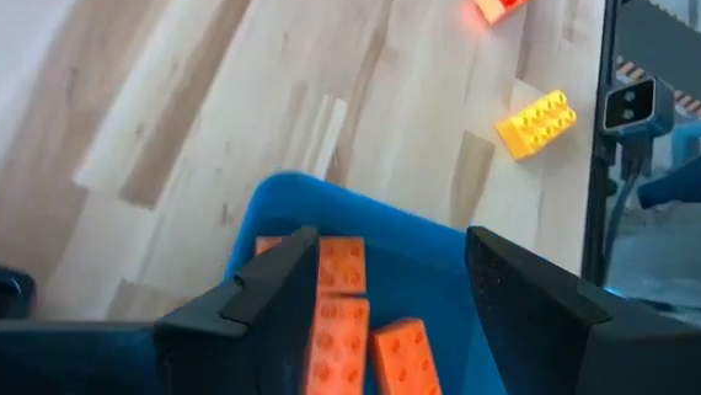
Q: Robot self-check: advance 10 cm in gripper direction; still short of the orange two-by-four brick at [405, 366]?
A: no
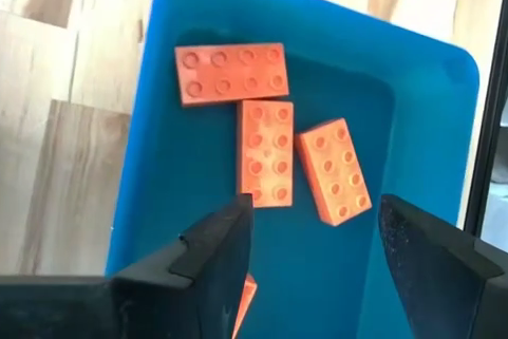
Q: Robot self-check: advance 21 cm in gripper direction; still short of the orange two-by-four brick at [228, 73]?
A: no
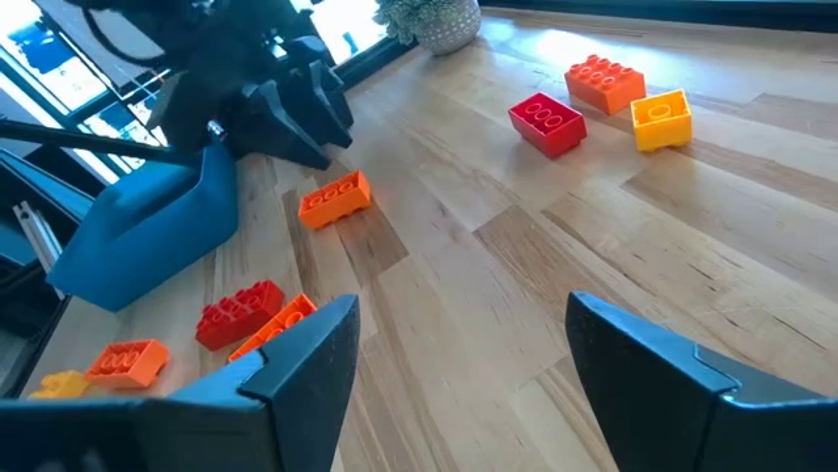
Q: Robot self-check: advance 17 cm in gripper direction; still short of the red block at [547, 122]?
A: yes
